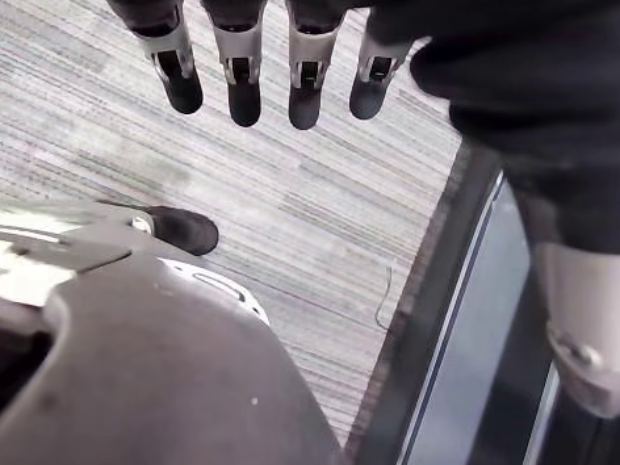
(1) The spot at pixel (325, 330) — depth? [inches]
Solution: 25.2 in
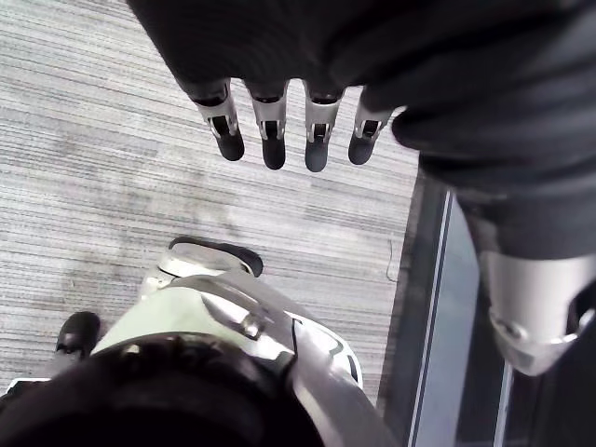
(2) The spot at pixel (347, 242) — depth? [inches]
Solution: 25.3 in
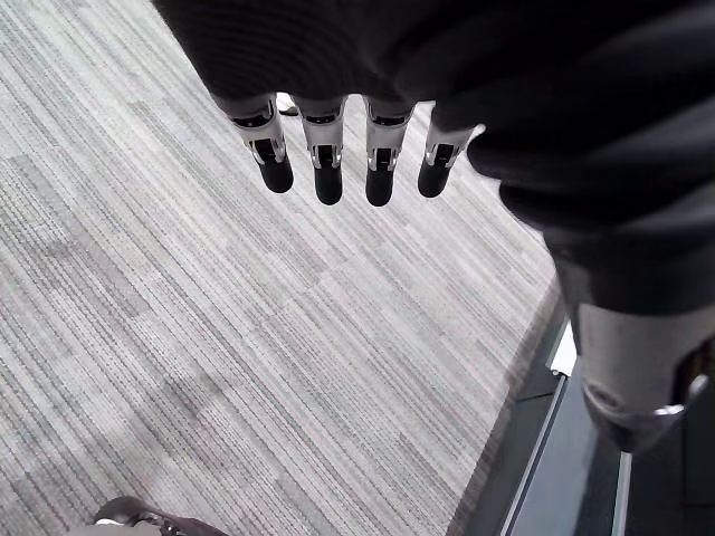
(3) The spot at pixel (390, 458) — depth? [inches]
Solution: 21.8 in
